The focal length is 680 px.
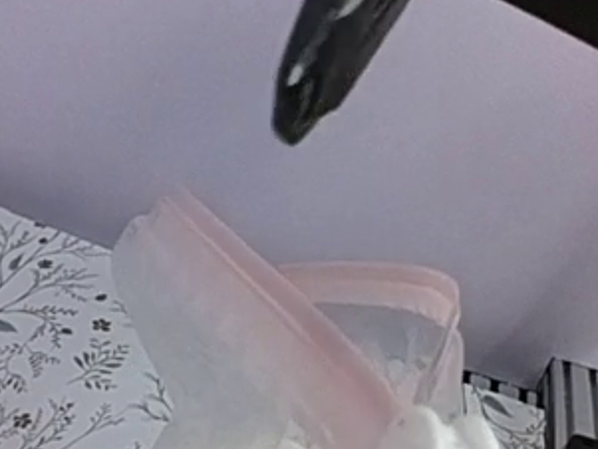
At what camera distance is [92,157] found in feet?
2.27

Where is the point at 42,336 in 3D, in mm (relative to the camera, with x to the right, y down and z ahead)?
(-215, 91, 533)

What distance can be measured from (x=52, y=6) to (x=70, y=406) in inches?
15.63

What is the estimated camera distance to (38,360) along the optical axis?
0.51 m

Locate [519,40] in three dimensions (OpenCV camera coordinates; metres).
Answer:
(0.180, -0.154, 0.526)

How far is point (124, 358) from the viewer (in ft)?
1.75

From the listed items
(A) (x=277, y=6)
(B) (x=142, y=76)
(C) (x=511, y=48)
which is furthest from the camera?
(B) (x=142, y=76)

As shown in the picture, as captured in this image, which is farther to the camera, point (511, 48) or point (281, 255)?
point (281, 255)

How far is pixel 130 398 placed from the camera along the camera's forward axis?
495 millimetres

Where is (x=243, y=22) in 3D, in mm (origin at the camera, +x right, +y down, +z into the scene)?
(-52, -180, 589)

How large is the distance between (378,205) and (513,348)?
0.658 ft

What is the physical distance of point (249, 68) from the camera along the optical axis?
60.5 centimetres

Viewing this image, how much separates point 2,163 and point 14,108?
72mm

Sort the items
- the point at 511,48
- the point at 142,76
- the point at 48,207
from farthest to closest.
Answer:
the point at 48,207, the point at 142,76, the point at 511,48

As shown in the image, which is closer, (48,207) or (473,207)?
(473,207)

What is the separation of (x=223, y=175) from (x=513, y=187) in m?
0.27

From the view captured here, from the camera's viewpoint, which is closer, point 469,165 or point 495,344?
point 469,165

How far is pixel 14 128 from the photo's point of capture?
710 millimetres

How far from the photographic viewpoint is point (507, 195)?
58.3cm

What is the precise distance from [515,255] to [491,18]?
0.22m

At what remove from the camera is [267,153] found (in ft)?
2.08

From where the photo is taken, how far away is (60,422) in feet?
1.50

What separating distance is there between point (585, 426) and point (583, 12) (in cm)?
52.4
